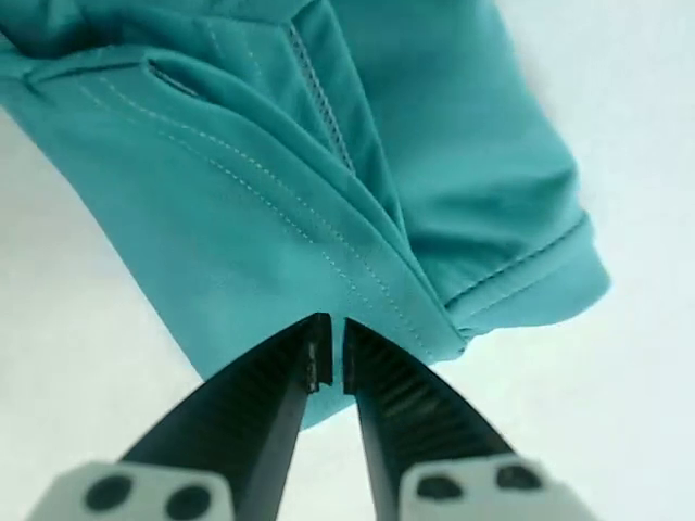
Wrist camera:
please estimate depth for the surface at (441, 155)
Approximately 137 mm.
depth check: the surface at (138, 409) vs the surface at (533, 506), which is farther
Farther: the surface at (138, 409)
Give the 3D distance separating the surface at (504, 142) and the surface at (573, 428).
It comes to 132 mm.
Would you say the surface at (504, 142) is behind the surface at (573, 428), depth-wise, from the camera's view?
Nope.
